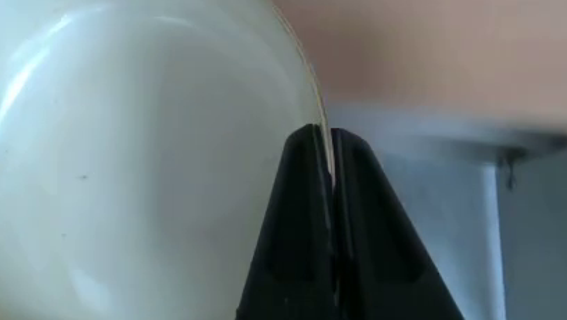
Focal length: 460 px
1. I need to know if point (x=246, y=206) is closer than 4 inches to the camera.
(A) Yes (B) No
B
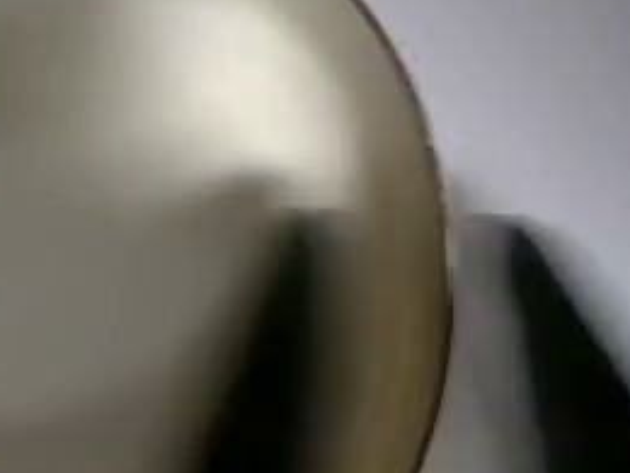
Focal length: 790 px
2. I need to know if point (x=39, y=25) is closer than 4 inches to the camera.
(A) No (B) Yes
A
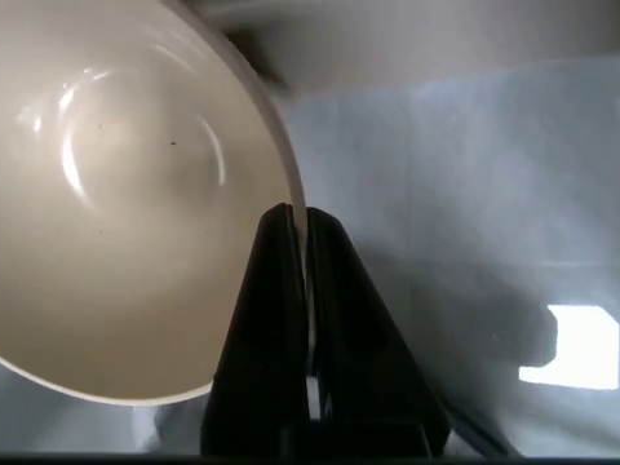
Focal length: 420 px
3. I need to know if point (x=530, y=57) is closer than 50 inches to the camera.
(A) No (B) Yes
B
